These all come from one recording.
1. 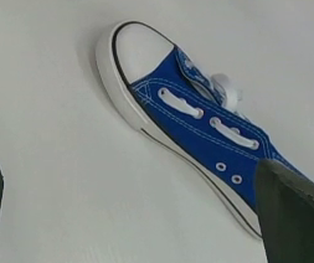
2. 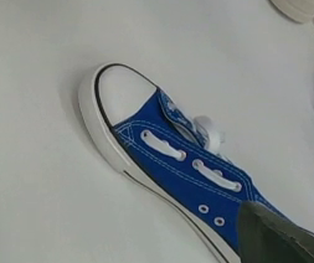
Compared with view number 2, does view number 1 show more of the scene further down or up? down
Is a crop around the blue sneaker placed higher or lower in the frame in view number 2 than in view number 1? lower
